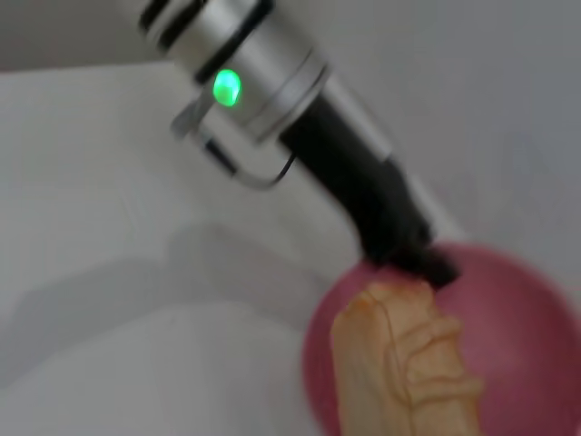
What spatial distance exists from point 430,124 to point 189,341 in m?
0.34

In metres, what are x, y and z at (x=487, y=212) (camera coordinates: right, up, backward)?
(0.189, 0.007, -0.548)

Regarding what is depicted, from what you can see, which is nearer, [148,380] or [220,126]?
[148,380]

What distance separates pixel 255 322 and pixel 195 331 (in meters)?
0.05

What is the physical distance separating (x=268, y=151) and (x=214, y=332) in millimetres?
242

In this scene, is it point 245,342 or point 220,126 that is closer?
point 245,342

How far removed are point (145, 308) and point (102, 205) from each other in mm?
123

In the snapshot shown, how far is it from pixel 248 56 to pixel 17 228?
297mm

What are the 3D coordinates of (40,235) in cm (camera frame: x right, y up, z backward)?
(-21.8, -1.4, -47.3)

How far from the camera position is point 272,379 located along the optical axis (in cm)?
41.5

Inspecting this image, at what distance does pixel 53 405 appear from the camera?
374 millimetres

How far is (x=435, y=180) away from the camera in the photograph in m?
0.60

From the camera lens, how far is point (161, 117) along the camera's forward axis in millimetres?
616

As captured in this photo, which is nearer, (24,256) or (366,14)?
(24,256)

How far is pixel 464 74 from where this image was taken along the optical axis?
0.53 meters

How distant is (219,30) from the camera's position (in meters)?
0.29

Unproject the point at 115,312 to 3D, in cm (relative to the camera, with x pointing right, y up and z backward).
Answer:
(-14.1, -7.2, -43.2)

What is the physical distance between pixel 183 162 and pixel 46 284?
7.45 inches

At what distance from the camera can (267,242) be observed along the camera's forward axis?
1.675 feet

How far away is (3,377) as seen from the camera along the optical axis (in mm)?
382

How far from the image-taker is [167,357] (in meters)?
0.41
